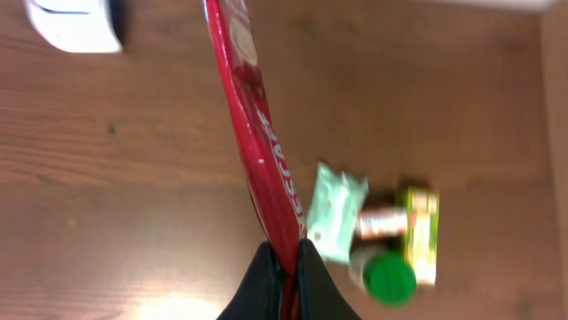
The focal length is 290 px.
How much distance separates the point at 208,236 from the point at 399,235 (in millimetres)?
292

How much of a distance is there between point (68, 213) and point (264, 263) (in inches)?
17.70

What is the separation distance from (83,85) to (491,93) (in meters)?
0.674

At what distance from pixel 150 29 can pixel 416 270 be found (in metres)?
0.545

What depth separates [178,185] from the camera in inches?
16.92

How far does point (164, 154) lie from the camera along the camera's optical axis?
0.431 meters

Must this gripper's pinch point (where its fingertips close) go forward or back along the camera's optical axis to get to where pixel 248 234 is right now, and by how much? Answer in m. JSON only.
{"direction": "forward", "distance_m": 0.342}

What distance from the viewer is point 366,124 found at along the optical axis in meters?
0.475

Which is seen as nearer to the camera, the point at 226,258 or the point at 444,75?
the point at 226,258

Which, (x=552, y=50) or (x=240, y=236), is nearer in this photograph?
(x=240, y=236)

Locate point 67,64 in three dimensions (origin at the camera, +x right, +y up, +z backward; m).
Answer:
(-0.318, 0.140, -0.423)

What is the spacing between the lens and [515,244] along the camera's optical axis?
1.614 ft

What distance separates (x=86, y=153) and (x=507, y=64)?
2.367 feet

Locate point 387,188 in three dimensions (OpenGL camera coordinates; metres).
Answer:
(0.173, -0.049, -0.471)

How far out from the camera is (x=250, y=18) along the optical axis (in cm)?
46.4

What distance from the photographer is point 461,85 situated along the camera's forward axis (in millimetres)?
503

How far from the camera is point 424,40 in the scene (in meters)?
0.501

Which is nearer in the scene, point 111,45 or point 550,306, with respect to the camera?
point 111,45

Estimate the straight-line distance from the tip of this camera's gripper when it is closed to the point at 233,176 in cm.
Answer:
35.4

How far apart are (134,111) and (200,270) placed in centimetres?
25.6

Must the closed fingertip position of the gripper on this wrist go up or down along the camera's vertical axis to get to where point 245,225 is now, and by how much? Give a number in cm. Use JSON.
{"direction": "down", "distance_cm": 6.6}

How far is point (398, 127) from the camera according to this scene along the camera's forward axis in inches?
18.96

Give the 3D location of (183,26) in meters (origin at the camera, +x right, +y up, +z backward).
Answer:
(-0.154, 0.208, -0.449)

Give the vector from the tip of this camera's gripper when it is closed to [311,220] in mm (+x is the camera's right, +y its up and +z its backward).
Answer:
(45, -56, -336)

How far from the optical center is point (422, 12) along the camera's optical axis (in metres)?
0.504
